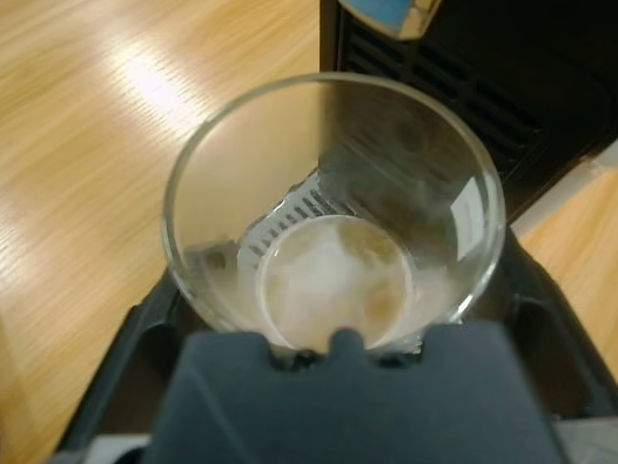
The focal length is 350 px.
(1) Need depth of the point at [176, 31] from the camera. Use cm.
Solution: roughly 26.3 centimeters
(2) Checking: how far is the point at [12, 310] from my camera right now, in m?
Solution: roughly 0.173 meters
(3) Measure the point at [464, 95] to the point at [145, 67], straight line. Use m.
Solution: roughly 0.224 meters
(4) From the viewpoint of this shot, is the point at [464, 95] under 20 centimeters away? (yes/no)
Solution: yes
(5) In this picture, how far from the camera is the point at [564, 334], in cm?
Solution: roughly 6.7 centimeters
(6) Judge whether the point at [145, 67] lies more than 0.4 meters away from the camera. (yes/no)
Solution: no
